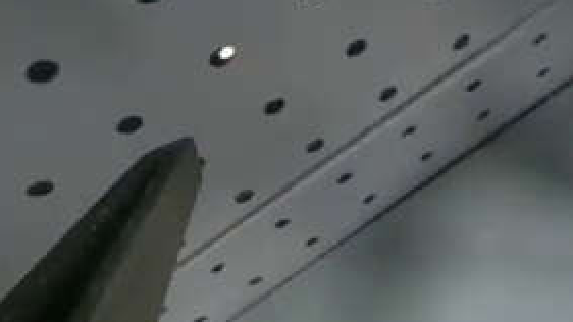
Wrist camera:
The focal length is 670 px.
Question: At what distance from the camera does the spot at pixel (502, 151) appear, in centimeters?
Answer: ~23.9cm.

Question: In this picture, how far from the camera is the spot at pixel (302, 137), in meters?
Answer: ~0.201m.

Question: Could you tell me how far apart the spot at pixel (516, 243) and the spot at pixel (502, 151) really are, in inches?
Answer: ~1.4in.

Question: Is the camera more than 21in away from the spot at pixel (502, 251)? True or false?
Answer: False.

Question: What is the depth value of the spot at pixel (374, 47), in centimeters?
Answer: ~18.1cm.

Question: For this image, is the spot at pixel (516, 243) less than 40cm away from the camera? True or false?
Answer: True.

